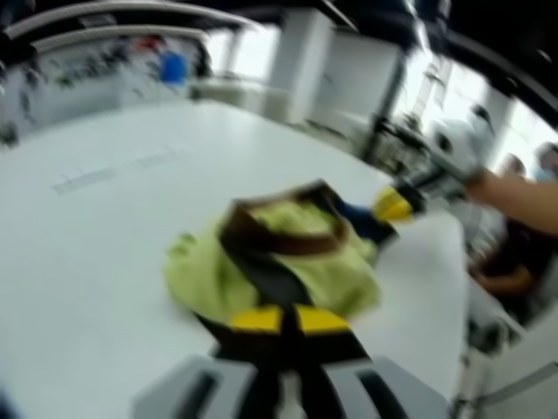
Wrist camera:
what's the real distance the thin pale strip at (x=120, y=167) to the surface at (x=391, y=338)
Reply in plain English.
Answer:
They're about 47.1 centimetres apart.
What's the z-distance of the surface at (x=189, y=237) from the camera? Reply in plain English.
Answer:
Roughly 20.6 centimetres.
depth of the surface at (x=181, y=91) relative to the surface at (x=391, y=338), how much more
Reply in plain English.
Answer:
It's 179.1 centimetres farther away.
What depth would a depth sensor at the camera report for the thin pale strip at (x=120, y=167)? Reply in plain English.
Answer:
About 31.3 centimetres.
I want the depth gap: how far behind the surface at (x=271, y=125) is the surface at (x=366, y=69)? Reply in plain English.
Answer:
About 285.0 centimetres further away.
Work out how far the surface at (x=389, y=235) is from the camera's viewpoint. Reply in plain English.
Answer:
About 27.2 centimetres from the camera.
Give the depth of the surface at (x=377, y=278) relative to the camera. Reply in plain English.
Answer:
Depth: 24.0 centimetres.
